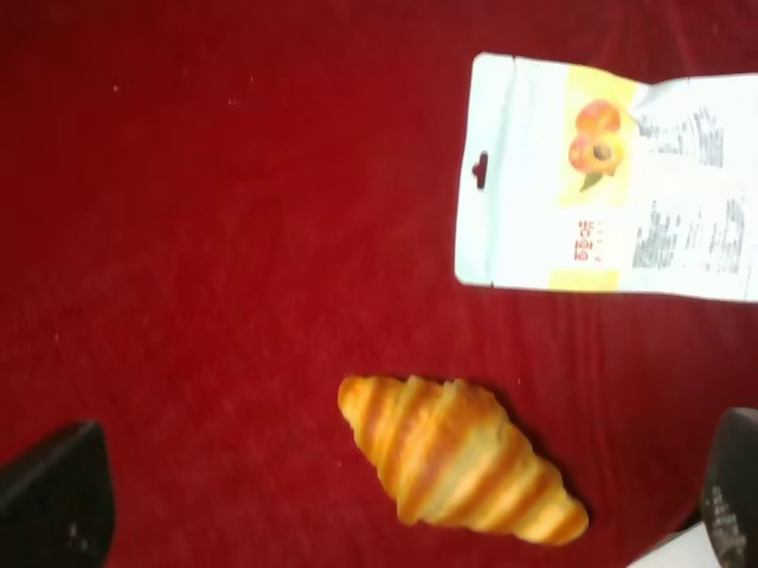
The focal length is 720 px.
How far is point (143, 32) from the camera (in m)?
0.459
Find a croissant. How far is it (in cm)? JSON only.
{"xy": [461, 454], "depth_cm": 38.0}
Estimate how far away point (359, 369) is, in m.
0.435
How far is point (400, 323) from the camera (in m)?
0.436
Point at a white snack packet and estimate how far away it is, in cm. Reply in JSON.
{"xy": [610, 178], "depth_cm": 41.6}
